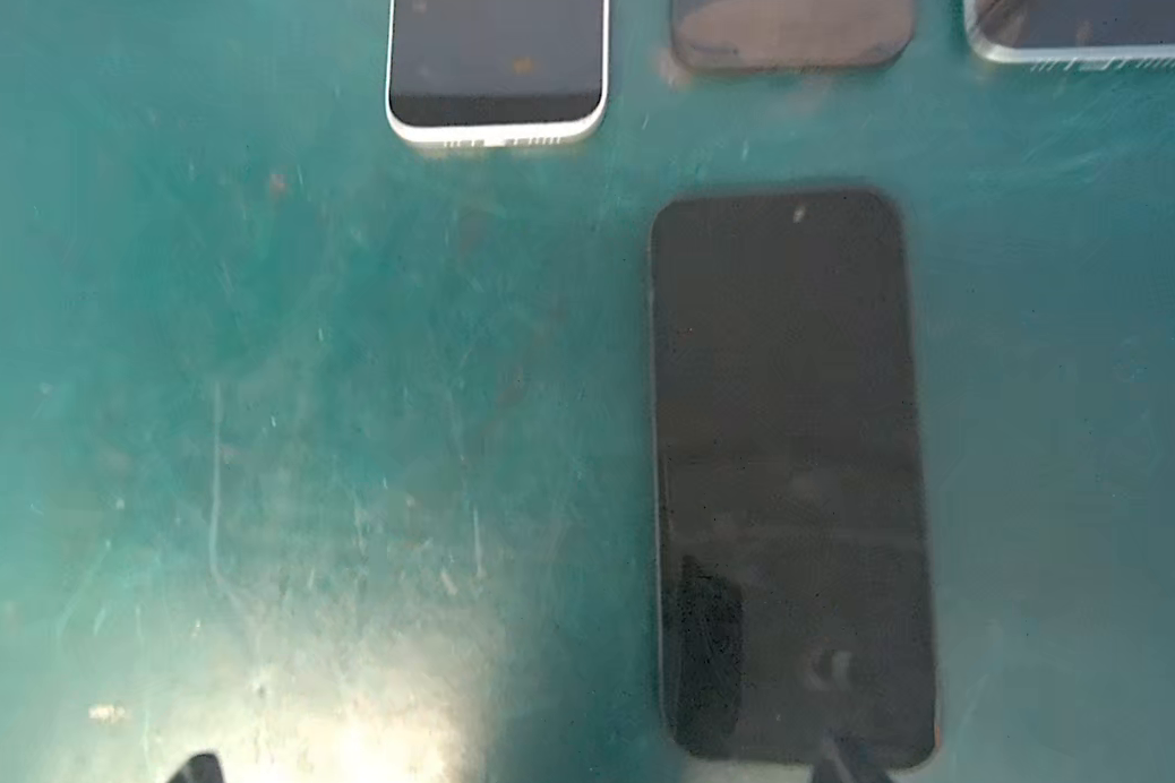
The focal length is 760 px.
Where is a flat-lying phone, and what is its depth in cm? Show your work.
Pixel: (786, 384)
Edges: (656, 482), (920, 474)
Span in pixels = √((920 − 656)² + (482 − 474)²) = 264 px
Real span ≈ 7.1 cm
Distance = focal length × real span / span in pixels = 760 × 7.1 / 264 = 20.4 cm
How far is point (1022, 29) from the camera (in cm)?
22.3
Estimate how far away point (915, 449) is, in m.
0.208
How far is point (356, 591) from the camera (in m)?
0.229
